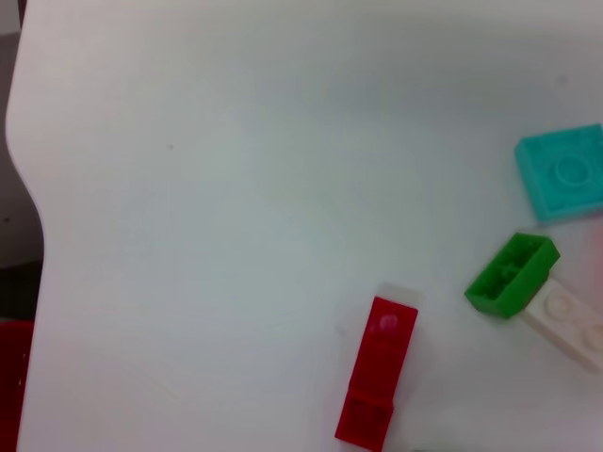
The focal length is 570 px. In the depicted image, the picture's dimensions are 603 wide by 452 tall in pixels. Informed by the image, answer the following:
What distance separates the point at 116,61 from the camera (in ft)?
0.795

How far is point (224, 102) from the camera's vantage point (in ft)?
0.775

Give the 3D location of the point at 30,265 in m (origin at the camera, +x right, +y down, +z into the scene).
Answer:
(-0.474, 0.061, 0.989)

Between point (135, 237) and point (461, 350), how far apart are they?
0.127 metres

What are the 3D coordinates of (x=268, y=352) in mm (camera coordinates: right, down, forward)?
(-14, 44, 203)

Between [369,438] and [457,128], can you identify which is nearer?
[369,438]

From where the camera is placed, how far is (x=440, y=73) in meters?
0.240

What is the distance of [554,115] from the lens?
23.4 cm

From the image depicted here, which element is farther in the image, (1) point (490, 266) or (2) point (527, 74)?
(2) point (527, 74)

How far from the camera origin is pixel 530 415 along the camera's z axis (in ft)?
0.639

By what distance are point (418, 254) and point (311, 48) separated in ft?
0.329

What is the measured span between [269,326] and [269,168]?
0.063 meters

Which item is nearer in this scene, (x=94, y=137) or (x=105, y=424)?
(x=105, y=424)

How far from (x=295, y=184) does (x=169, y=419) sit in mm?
97

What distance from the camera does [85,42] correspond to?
245 millimetres

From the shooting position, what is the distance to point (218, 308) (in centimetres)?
20.8

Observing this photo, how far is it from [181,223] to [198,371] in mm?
56

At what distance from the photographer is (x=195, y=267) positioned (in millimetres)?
214

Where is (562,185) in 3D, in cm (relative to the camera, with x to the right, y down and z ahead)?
(9.4, -1.6, 21.1)

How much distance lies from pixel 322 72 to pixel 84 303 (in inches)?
5.17

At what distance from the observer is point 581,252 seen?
8.42 inches
